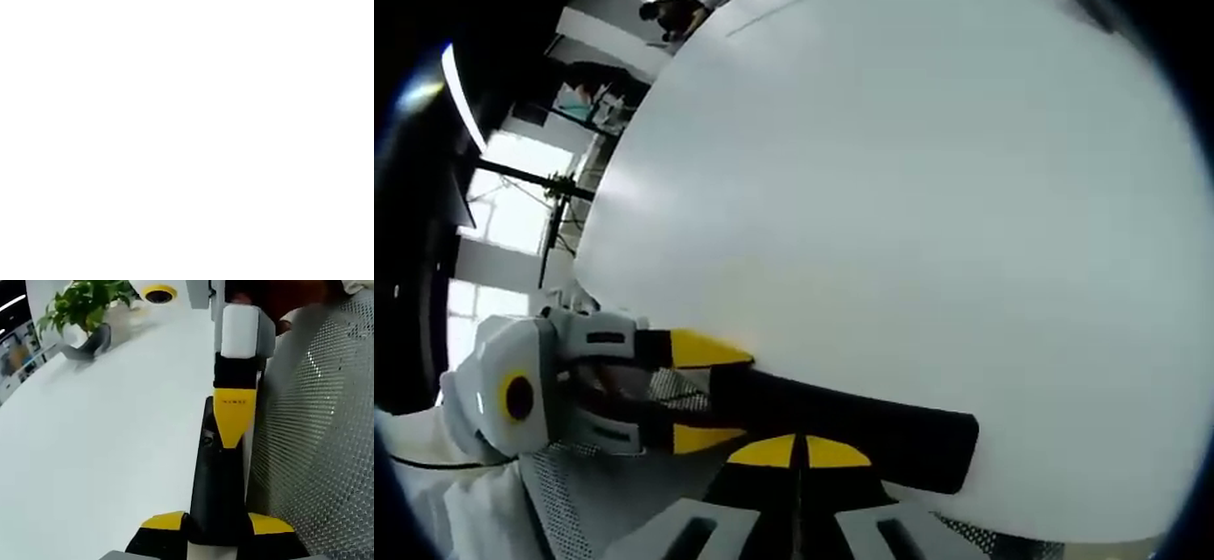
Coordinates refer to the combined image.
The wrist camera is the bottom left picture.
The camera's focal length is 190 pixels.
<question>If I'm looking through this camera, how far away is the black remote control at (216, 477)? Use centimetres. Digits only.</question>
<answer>11.9</answer>
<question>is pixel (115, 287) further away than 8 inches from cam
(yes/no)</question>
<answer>yes</answer>
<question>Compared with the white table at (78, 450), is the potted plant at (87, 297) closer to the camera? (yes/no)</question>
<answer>no</answer>
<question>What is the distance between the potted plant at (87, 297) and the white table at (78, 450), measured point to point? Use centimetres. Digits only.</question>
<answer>48.6</answer>
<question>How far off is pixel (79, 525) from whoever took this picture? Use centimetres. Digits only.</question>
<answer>13.3</answer>
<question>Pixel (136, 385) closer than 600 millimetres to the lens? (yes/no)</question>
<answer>yes</answer>
